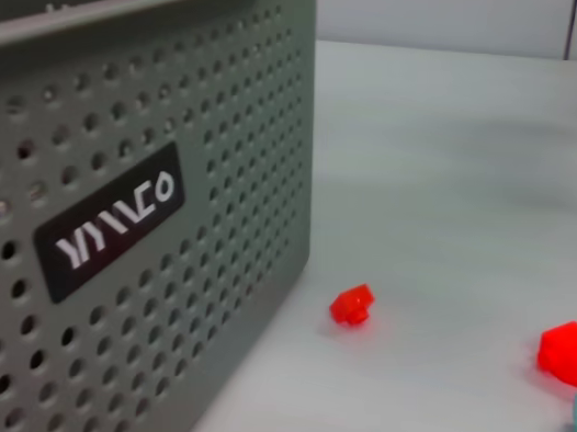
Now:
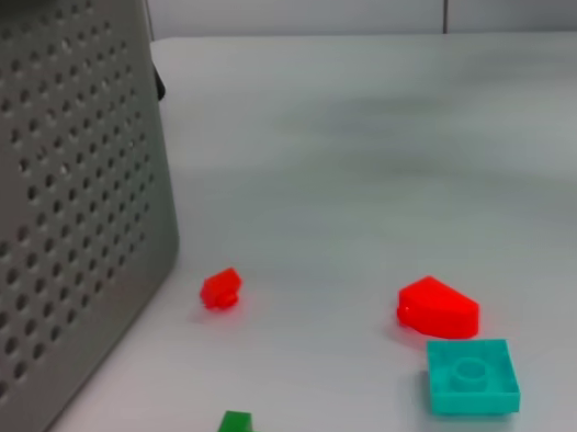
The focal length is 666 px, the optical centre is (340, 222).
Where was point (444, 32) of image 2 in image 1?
[566, 59]
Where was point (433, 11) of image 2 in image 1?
[556, 37]
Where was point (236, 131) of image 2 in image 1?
[354, 140]
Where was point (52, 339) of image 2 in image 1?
[207, 339]
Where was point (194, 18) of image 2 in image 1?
hidden
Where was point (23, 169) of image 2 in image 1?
[209, 170]
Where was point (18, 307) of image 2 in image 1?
[187, 305]
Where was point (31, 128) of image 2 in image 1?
[220, 130]
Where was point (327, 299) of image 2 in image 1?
[459, 330]
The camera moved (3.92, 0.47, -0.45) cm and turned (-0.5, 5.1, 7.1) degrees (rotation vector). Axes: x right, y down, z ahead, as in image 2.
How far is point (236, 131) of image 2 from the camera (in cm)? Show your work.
In image 1: (354, 140)
Lens distortion: small
With the camera's turn undone = (354, 140) rotated by (0.5, -5.1, -7.1) degrees = (284, 136)
Disparity in x = 284 - 236 = 48 px
Pixels from centre = 284 - 340 = -56 px
Depth = (focal length * move right - pixels from centre * move ahead) / disparity = (666 * 3.92 - (-56) * (-0.45)) / 48 = (2610.72 - 25.2) / 48 = 2585.52 / 48 = 53.9 cm
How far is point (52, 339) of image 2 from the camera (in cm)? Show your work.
In image 1: (207, 339)
Lens distortion: small
With the camera's turn undone = (207, 339) rotated by (0.5, -5.1, -7.1) degrees = (160, 355)
Disparity in x = 160 - 52 = 108 px
Pixels from centre = 160 - 340 = -180 px
Depth = (focal length * move right - pixels from centre * move ahead) / disparity = (666 * 3.92 - (-180) * (-0.45)) / 108 = (2610.72 - 81) / 108 = 2529.72 / 108 = 23.4 cm
